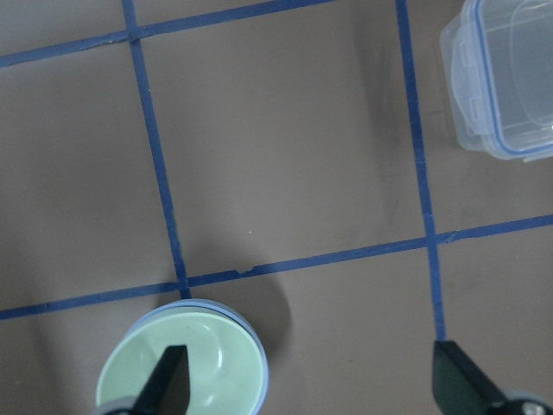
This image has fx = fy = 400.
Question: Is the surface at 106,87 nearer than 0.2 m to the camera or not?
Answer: No

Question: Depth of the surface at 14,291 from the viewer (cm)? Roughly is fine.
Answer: Looks like 40 cm.

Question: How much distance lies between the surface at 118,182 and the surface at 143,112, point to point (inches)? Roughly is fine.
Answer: Looks like 3 in.

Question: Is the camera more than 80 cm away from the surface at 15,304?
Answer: No

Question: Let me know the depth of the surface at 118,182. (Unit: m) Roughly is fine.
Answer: 0.39 m from the camera.

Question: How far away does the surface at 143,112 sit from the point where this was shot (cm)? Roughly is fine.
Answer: The depth is 38 cm.

